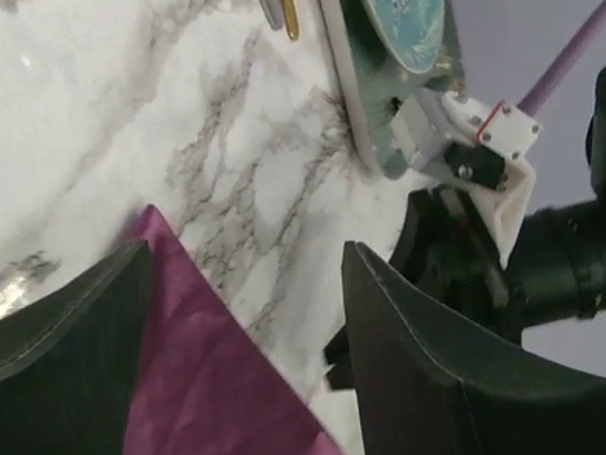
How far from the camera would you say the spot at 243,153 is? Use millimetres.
~326 mm

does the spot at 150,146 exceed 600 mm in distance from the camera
No

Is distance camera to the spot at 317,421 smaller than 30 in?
Yes

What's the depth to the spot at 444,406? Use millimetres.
~63 mm

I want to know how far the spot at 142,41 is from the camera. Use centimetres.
~26.1 cm

